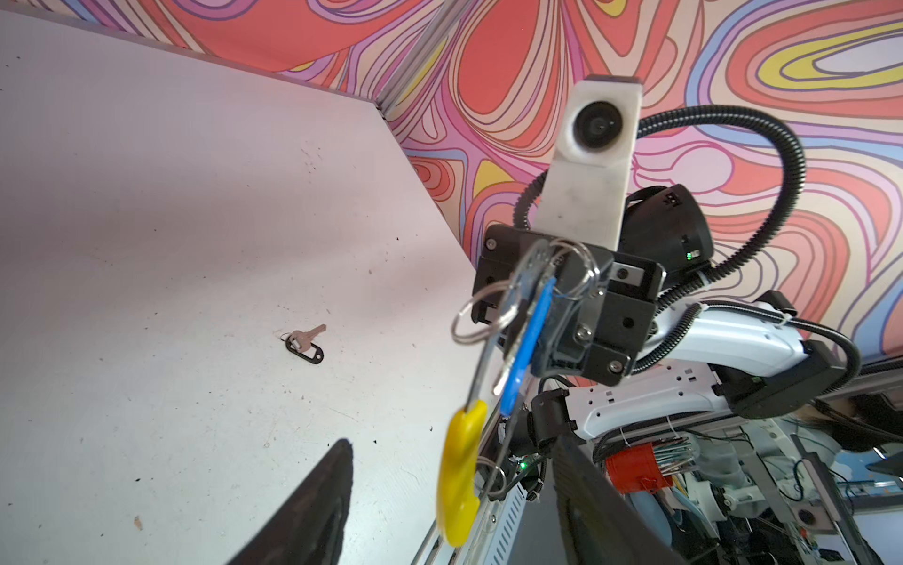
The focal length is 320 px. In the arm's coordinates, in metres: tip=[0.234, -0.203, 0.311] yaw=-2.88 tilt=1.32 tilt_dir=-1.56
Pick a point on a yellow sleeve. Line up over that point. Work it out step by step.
Yellow sleeve: pixel (459, 470)
Going straight down, the gripper lands at: (451, 460)
Offset right in the image: about -0.003 m
Offset up in the image: about -0.003 m
Image right, in the arm's axes = (cos(yaw), sin(yaw)) = (cos(-2.88), sin(-2.88)) = (-0.966, -0.259)
Image up, in the arm's axes = (-sin(yaw), cos(yaw)) = (0.259, -0.966)
Move = offset right * image right + offset up * image up = -0.003 * (-0.966, -0.259) + (-0.003) * (0.259, -0.966) = (0.002, 0.004) m
Goal = tip + move = (0.234, -0.203) + (0.002, 0.004) = (0.236, -0.199) m
Length of the move = sqrt(0.002^2 + 0.004^2) = 0.004 m
Lined up already (within 0.02 m)? 0.004 < 0.02, so yes
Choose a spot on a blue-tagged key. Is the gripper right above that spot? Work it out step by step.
Blue-tagged key: pixel (525, 343)
Going straight down, the gripper lands at: (451, 460)
Offset right in the image: about 0.008 m
Offset up in the image: about 0.030 m
Image right, in the arm's axes = (cos(yaw), sin(yaw)) = (cos(-2.88), sin(-2.88)) = (-0.966, -0.259)
Image up, in the arm's axes = (-sin(yaw), cos(yaw)) = (0.259, -0.966)
Move = offset right * image right + offset up * image up = 0.008 * (-0.966, -0.259) + 0.030 * (0.259, -0.966) = (0.000, -0.031) m
Goal = tip + move = (0.234, -0.203) + (0.000, -0.031) = (0.234, -0.234) m
Length of the move = sqrt(0.000^2 + (-0.031)^2) = 0.031 m
Lined up (within 0.02 m)? 0.031 >= 0.02, so no
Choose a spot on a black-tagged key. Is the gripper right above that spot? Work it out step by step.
Black-tagged key: pixel (305, 345)
Going straight down, the gripper lands at: (451, 460)
Offset right in the image: about 0.038 m (measured parallel to the ground, though from here the point appears left of the landing spot)
Offset up in the image: about 0.185 m
Image right, in the arm's axes = (cos(yaw), sin(yaw)) = (cos(-2.88), sin(-2.88)) = (-0.966, -0.259)
Image up, in the arm's axes = (-sin(yaw), cos(yaw)) = (0.259, -0.966)
Move = offset right * image right + offset up * image up = 0.038 * (-0.966, -0.259) + 0.185 * (0.259, -0.966) = (0.011, -0.189) m
Goal = tip + move = (0.234, -0.203) + (0.011, -0.189) = (0.245, -0.392) m
Length of the move = sqrt(0.011^2 + (-0.189)^2) = 0.189 m
Lined up (within 0.02 m)? 0.189 >= 0.02, so no
